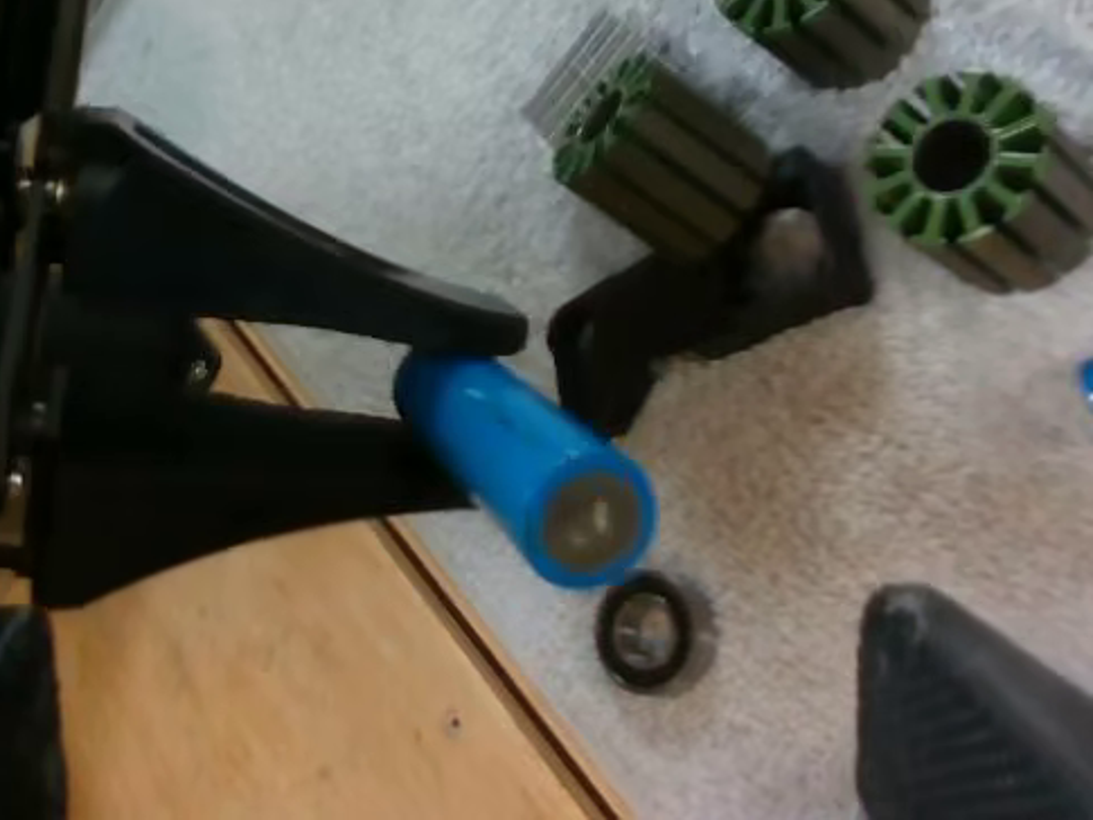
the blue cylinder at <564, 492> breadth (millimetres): 16
